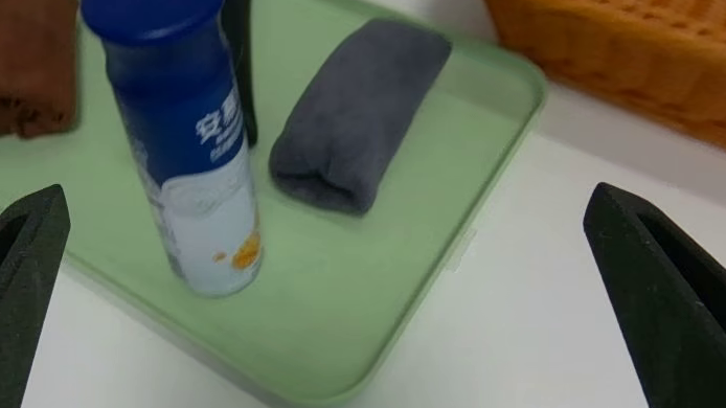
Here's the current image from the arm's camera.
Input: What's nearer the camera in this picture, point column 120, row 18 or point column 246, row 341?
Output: It's point column 120, row 18.
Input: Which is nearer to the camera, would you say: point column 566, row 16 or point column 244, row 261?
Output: Pretty sure it's point column 244, row 261.
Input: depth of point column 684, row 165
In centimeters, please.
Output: Around 42.0cm.
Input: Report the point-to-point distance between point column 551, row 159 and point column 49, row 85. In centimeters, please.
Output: Just about 30.2cm.
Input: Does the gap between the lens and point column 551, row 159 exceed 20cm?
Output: yes
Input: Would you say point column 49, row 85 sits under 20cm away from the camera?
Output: no
